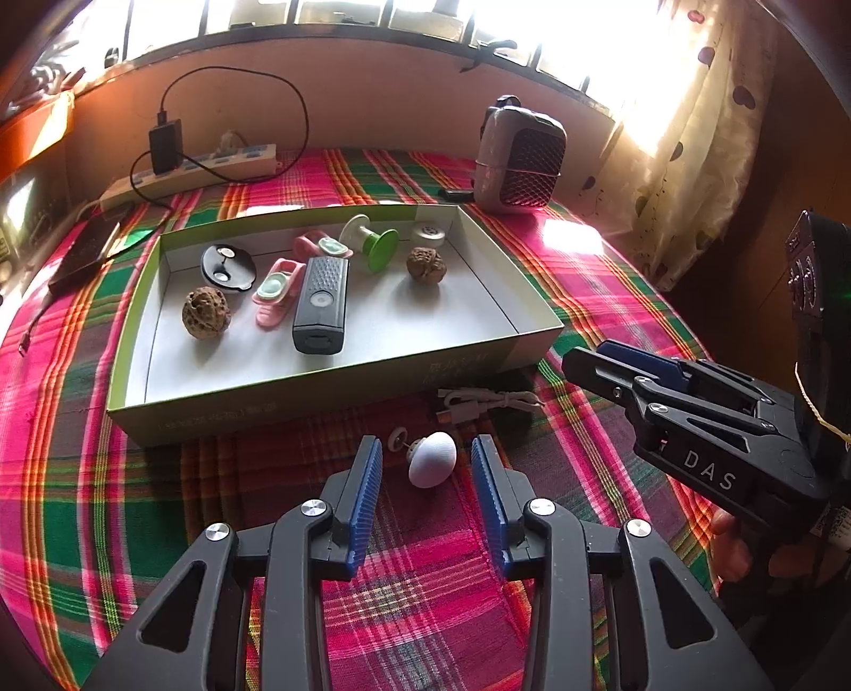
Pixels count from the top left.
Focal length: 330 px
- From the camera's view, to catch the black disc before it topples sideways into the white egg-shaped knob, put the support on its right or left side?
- right
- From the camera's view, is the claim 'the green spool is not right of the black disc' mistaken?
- yes
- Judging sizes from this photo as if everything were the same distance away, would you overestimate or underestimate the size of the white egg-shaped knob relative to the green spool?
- overestimate
